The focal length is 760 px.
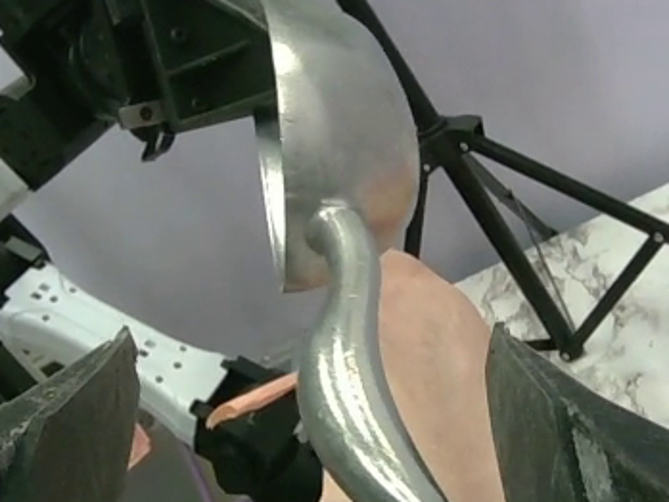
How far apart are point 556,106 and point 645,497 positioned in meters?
0.735

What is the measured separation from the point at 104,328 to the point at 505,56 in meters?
0.454

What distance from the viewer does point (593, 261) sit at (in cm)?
73.3

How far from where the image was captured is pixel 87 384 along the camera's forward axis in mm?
120

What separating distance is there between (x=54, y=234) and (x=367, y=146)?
30.00 inches

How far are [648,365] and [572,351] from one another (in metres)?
0.063

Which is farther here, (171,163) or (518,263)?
(171,163)

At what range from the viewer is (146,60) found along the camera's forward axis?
0.328 meters

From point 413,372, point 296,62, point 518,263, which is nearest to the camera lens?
point 296,62

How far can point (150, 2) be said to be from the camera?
30.8cm

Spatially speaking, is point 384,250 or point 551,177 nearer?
point 384,250

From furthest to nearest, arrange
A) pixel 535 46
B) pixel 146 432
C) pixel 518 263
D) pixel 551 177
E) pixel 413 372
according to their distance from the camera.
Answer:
pixel 146 432 → pixel 535 46 → pixel 518 263 → pixel 551 177 → pixel 413 372

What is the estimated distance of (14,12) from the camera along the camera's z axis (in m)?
0.383

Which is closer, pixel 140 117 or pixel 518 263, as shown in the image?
pixel 140 117

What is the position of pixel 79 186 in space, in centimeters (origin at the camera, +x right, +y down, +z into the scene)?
(-28.6, -7.2, 84.7)

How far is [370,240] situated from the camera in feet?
0.598

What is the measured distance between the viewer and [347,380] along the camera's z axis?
0.476 ft

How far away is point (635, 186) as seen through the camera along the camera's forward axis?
31.43 inches

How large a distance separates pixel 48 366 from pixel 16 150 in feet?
0.823

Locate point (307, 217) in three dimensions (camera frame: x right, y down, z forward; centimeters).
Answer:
(-0.7, -0.8, 19.1)

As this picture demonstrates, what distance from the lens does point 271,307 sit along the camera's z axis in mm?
920

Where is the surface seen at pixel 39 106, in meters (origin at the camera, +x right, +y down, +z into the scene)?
(-0.166, -0.082, 0.424)

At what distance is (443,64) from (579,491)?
2.271 ft
